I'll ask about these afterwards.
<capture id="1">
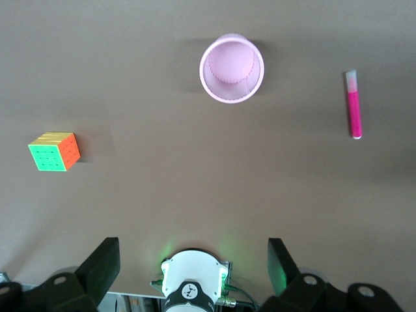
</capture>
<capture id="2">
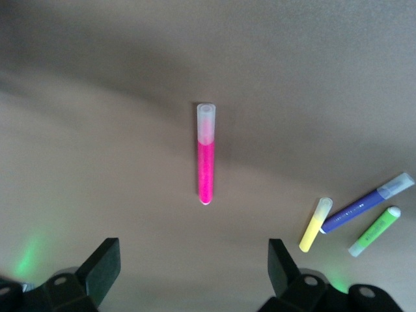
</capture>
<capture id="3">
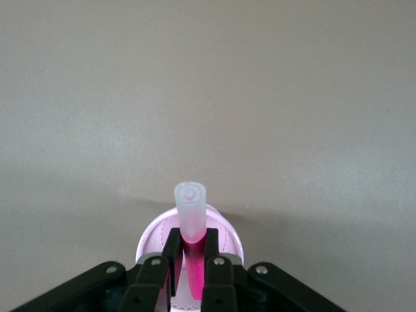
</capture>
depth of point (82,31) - 326 mm.
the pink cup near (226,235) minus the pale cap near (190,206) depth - 102 mm.
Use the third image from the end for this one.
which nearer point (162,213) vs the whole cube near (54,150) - The whole cube near (54,150).
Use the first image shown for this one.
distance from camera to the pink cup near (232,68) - 440 mm.
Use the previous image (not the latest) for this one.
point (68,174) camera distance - 270 mm.
